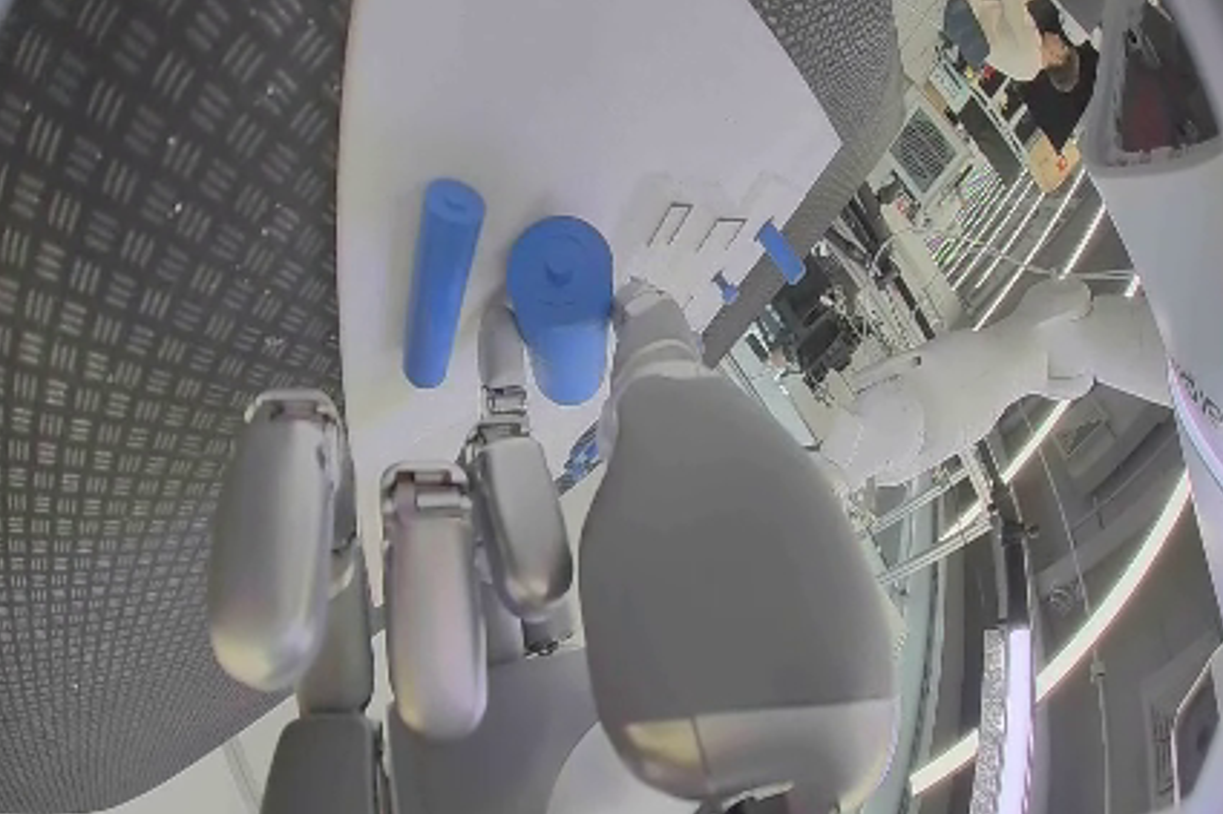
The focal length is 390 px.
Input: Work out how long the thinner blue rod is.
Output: Around 49 mm.
